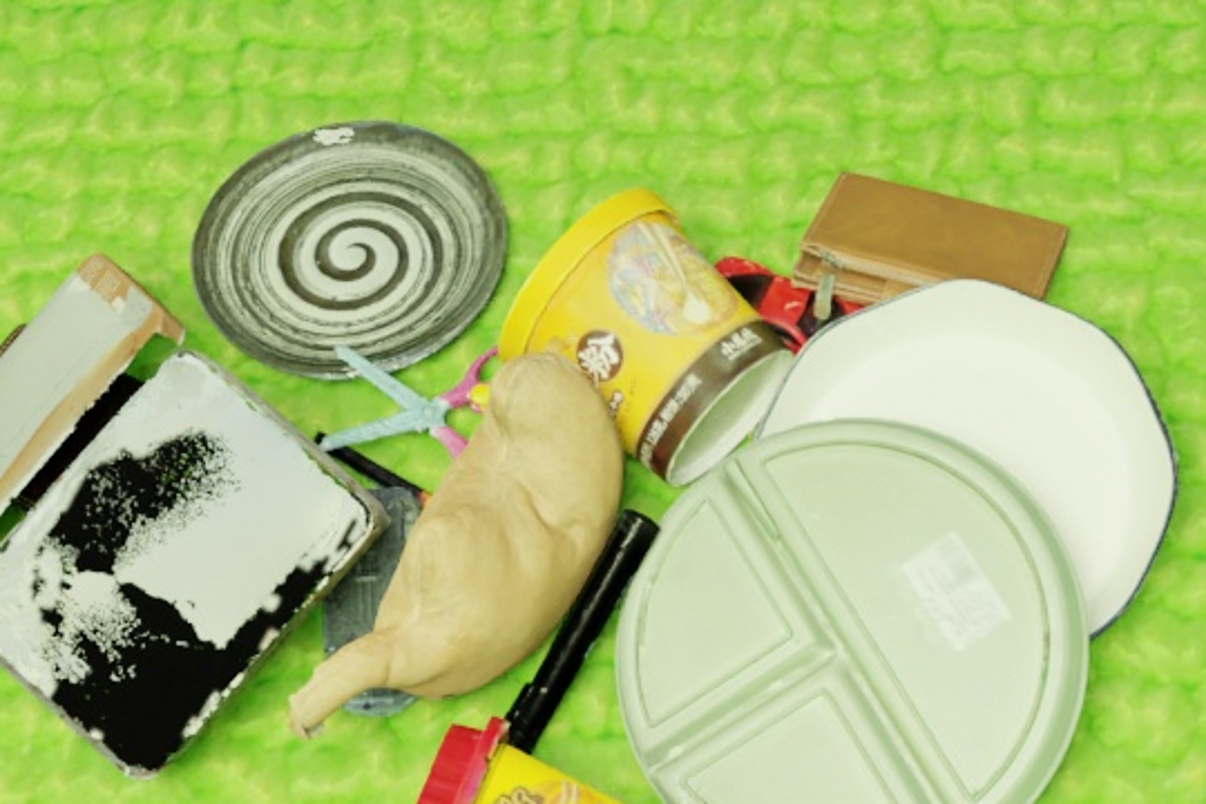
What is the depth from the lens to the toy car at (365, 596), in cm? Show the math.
Opposite edges: (374, 486), (365, 716)
True size across the line of sight ≈ 11.7 cm
Apparent size = √((374 − 365)² + (716 − 486)²) = 230 px
Focal length ≈ 2050 px
Distance from the camera = focal length × true size ÷ apparent size = 2050 × 11.7 ÷ 230 = 104.3 cm
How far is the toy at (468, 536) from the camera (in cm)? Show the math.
Opposite edges: (549, 352), (307, 736)
True size across the line of sight ≈ 21.7 cm
Apparent size = √((549 − 307)² + (736 − 352)²) = 454 px
Distance from the camera = focal length × true size ÷ apparent size = 2050 × 21.7 ÷ 454 = 98.0 cm
